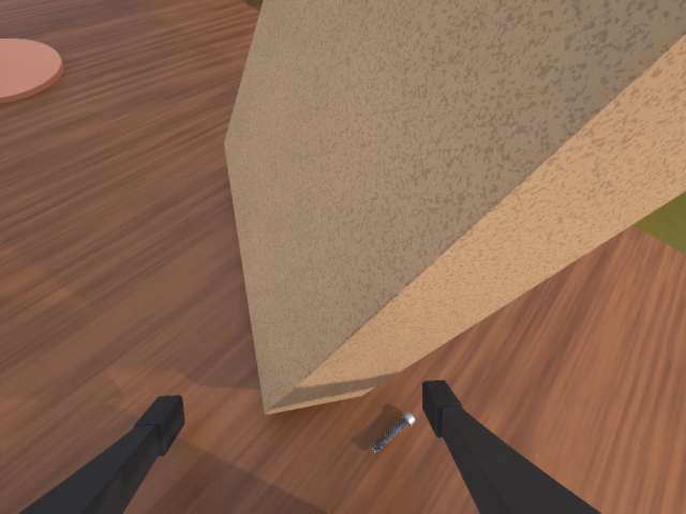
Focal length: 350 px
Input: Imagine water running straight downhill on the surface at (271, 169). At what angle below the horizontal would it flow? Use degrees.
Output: about 69 deg
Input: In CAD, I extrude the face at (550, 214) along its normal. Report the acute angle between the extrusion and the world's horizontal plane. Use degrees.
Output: about 0 deg
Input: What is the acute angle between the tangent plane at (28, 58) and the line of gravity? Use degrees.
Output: about 90 deg
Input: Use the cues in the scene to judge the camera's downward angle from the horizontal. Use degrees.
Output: about 55 deg
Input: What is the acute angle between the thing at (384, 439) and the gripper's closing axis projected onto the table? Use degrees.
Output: about 34 deg
